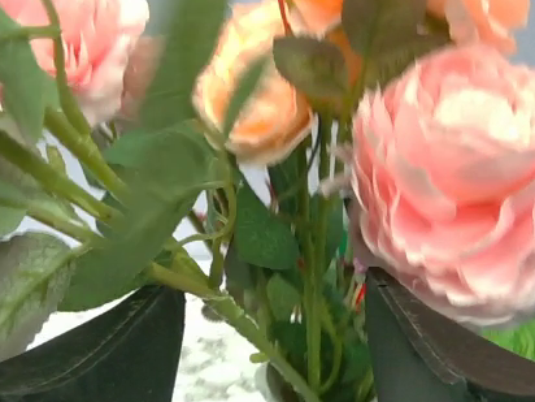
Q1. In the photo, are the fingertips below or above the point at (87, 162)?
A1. below

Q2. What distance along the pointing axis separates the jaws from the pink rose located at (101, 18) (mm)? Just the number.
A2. 90

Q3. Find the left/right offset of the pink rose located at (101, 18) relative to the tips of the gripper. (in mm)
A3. 63 to the left

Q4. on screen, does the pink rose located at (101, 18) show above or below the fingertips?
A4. above

